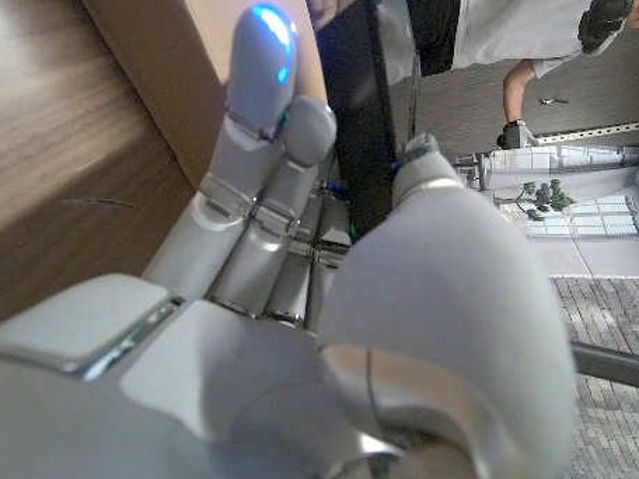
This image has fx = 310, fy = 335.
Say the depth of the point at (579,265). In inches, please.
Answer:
26 in
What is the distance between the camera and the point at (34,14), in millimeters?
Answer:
160 mm
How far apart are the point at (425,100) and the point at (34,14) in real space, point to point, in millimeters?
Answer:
2134 mm
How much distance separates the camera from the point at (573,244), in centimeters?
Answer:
70 cm
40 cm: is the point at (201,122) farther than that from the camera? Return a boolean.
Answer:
False
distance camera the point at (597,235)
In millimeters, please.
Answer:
701 mm
